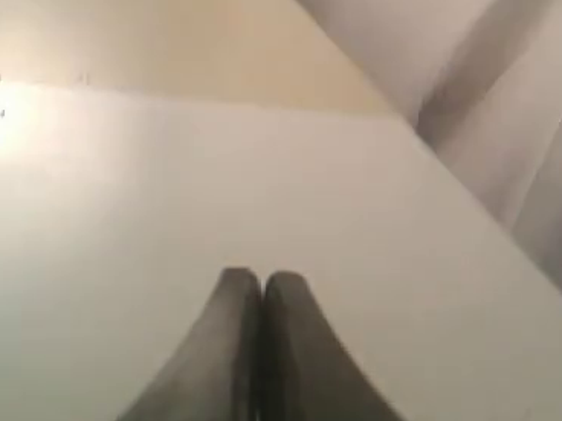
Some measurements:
(1) Estimate the camera's range to the spot at pixel <246, 388>.
Solution: Roughly 88 millimeters
(2) How far is it from the spot at pixel <339, 354> over to the spot at pixel <321, 403>?
Solution: Roughly 13 millimeters
(3) What's the camera's distance to the spot at pixel <237, 295>?
Solution: Roughly 108 millimeters
